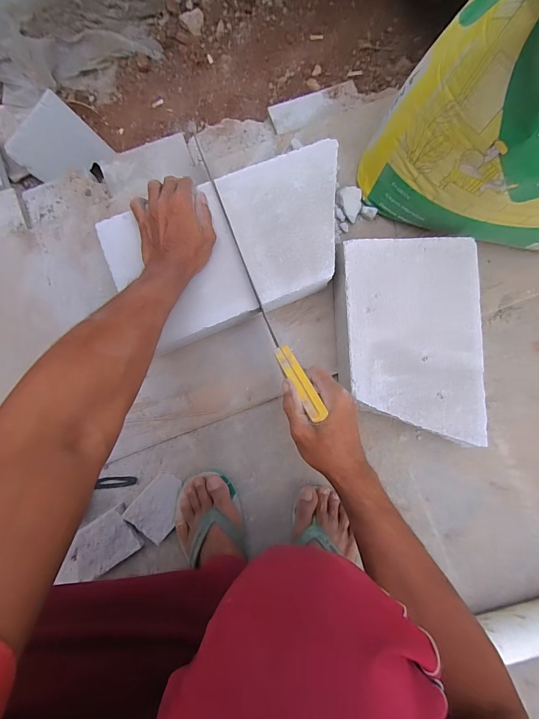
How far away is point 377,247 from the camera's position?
1.577 ft

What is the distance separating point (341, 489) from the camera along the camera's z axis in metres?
0.368

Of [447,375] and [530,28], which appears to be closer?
[530,28]

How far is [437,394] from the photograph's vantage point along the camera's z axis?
48.2cm

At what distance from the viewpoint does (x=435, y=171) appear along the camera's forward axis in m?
0.427

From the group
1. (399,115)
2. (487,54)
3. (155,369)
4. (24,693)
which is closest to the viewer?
(24,693)

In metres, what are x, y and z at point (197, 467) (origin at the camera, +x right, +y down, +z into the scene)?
(-0.117, 0.177, 0.551)

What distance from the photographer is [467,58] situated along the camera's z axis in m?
0.332

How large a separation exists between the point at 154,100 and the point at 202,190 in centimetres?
53.5

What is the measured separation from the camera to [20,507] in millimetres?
189

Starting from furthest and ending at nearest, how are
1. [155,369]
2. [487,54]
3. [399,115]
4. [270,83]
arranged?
[270,83] → [155,369] → [399,115] → [487,54]

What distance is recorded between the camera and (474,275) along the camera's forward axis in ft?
1.598

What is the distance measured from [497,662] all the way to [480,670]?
23mm

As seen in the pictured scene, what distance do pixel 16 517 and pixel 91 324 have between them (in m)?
0.187

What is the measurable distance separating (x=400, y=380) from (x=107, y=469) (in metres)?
0.475

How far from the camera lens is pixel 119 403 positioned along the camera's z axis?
0.990 ft

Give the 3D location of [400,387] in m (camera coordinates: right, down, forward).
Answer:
(0.186, 0.039, 0.480)

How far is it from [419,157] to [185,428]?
509 mm

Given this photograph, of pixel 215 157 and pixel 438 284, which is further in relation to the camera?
pixel 215 157

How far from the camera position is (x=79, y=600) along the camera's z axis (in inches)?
13.10

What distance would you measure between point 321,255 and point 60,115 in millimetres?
654

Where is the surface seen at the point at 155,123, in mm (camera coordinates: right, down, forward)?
(-274, -565, 808)

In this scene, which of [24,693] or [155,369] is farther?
[155,369]
